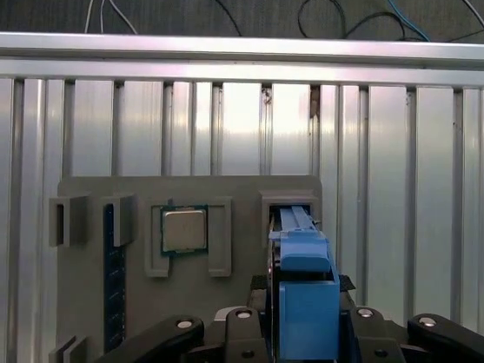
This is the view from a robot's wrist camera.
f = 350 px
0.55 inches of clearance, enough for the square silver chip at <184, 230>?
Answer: No.
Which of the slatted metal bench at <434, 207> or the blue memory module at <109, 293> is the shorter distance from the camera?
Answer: The blue memory module.
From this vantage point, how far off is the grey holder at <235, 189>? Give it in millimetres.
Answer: 269 millimetres.
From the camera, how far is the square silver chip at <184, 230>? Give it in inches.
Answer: 10.2 inches.
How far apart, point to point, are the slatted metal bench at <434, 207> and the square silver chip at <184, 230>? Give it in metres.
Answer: 0.202 metres.
